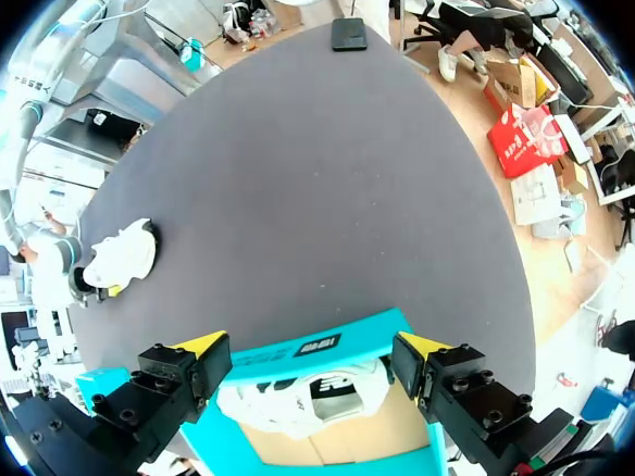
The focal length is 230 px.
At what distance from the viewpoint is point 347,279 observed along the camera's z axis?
32.9 centimetres

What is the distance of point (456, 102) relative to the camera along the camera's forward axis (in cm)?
101.2

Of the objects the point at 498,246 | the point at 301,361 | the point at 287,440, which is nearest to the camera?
the point at 301,361

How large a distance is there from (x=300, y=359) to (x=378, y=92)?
43.8cm

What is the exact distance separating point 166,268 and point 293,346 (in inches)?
12.63

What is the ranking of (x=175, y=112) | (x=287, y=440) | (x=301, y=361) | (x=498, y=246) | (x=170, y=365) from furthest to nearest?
(x=175, y=112)
(x=287, y=440)
(x=498, y=246)
(x=301, y=361)
(x=170, y=365)

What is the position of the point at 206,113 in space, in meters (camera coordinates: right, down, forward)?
(-0.257, -0.295, 0.435)

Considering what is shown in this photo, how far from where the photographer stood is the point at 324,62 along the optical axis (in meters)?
0.382

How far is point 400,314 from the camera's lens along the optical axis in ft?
0.872

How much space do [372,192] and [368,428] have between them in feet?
1.293

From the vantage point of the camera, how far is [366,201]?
13.21 inches

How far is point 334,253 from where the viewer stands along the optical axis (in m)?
0.338

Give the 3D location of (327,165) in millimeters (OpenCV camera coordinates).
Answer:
(17, -116, 355)

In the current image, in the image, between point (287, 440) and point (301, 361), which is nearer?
point (301, 361)

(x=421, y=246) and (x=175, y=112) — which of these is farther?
(x=175, y=112)

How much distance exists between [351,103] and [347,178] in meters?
0.150

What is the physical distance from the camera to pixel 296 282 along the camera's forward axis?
346 mm

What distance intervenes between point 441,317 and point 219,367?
0.314m

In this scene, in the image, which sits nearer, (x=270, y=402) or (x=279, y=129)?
(x=270, y=402)

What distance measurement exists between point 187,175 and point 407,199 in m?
0.428

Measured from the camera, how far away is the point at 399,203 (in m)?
0.325

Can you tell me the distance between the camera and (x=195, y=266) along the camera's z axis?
0.392 m

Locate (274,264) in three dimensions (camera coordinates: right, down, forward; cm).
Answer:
(-6.8, 4.2, 35.7)
